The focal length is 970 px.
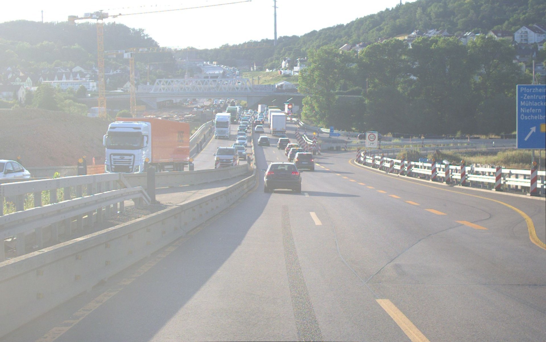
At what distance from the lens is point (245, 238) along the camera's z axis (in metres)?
19.2

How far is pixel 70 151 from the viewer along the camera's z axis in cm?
7692

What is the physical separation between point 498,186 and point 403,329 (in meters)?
44.5

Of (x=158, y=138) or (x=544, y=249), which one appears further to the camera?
(x=158, y=138)

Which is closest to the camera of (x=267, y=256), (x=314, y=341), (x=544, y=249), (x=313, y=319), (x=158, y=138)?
(x=314, y=341)

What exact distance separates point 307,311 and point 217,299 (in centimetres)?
117

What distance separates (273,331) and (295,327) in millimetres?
265

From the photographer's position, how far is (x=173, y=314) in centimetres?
994

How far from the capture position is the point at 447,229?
75.3 feet

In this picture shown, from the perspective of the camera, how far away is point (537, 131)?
149 feet

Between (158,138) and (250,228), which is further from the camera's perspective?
(158,138)

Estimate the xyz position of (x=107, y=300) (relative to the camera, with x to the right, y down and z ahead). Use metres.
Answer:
(-1.81, 1.46, 10.83)

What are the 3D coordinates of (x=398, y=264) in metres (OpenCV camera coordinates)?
(1.98, 1.48, 15.12)

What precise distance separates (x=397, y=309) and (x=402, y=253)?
6412 millimetres

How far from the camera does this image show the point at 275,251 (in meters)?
17.0

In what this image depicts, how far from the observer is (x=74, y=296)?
1026cm

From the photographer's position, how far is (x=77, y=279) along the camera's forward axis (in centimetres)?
1056

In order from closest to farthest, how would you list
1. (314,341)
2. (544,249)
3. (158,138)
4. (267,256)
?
(314,341) → (267,256) → (544,249) → (158,138)

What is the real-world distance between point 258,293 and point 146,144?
5432 cm

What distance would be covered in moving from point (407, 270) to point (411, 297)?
265 centimetres

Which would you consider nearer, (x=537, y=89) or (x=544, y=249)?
(x=544, y=249)

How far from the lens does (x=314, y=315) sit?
10.1 m

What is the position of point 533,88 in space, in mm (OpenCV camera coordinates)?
(12240, -3639, 45465)
